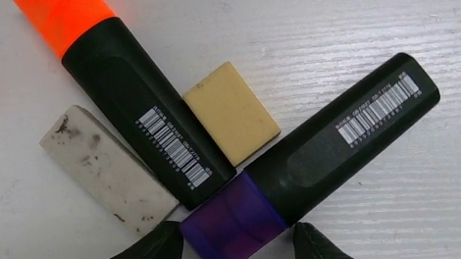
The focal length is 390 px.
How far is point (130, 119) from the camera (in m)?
0.137
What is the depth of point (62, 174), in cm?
15.3
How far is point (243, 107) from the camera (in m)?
0.138
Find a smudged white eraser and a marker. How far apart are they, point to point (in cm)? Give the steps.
Smudged white eraser: at (77, 142), depth ≈ 14.0 cm
Marker: at (331, 147), depth ≈ 13.4 cm
Difference in the image plane ≈ 9.1 cm
Depth difference = 14.0 - 13.4 = 0.6 cm
Total distance = √(difference in the image plane² + depth difference²) = √(9.1² + 0.6²) = 9.1 cm
